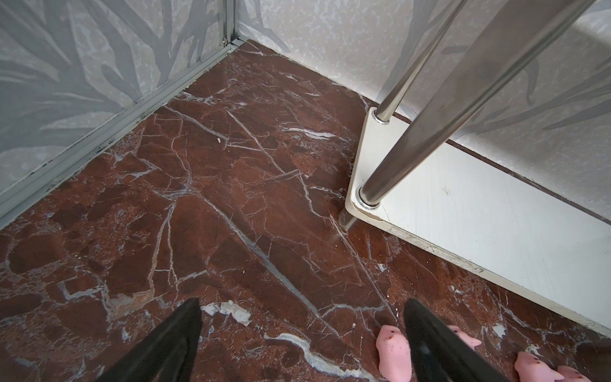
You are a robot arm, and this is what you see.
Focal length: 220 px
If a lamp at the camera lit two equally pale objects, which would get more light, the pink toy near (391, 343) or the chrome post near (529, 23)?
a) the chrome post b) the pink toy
a

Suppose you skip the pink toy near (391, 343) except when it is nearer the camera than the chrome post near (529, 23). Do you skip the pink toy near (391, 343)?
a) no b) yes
b

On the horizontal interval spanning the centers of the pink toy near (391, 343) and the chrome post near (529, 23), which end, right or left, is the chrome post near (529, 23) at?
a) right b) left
a

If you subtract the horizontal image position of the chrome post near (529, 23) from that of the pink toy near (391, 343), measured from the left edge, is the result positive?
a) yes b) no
b

